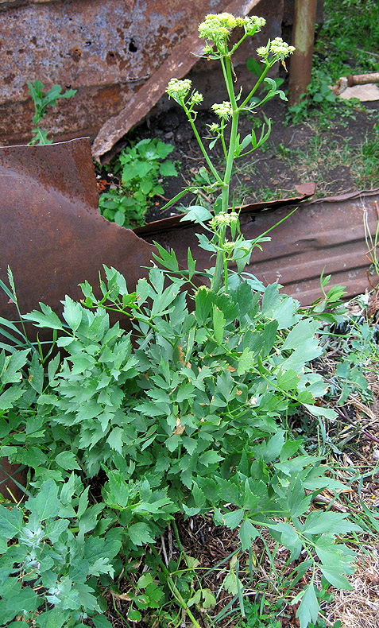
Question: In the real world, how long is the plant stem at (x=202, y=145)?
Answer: 0.16 m

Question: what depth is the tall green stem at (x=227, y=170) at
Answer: 1.22 m

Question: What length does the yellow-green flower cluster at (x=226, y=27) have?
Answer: 0.11 m

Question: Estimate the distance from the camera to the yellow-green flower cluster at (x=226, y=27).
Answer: 1.17 m

